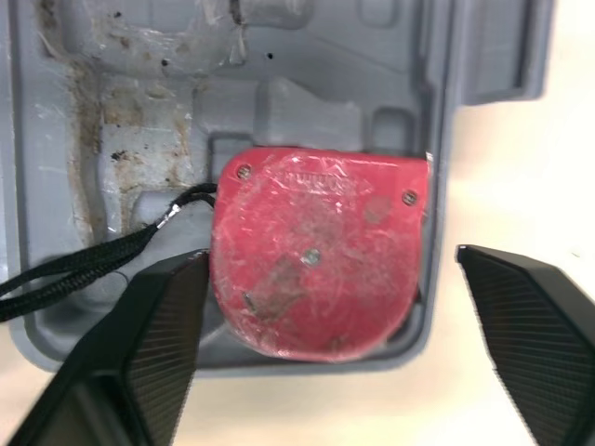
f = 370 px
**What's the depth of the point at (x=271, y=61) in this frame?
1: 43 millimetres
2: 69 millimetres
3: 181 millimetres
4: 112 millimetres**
4

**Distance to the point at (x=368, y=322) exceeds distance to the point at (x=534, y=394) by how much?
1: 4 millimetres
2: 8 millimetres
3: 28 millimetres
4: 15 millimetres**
3

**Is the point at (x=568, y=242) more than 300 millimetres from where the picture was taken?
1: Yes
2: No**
2

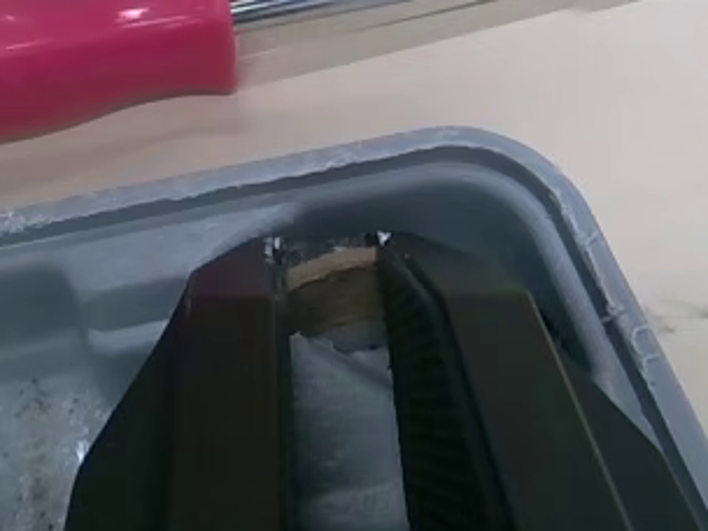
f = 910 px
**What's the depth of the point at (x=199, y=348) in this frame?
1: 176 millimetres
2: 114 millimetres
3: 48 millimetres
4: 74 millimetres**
4

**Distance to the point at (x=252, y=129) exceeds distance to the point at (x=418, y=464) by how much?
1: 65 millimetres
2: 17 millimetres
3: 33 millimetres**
1

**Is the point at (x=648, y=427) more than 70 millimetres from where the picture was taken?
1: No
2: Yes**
2

